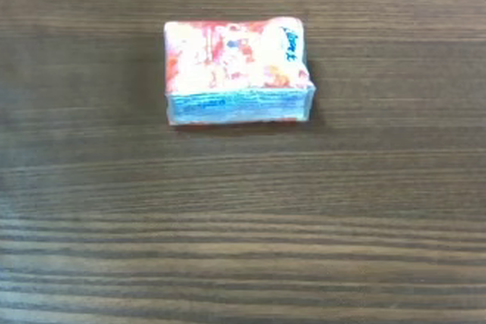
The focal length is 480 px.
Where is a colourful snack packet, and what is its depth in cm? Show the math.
Pixel: (236, 67)
Opposite edges: (167, 74), (307, 69)
Size in the image = sqrt((307 - 167)**2 + (74 - 69)**2) = 140 px
Real size ~ 6.9 cm
Depth = focal length * real size / size in the image = 480 * 6.9 / 140 = 23.7 cm
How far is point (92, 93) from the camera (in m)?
0.265
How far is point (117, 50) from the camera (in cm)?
27.9
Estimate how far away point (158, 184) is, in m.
0.241
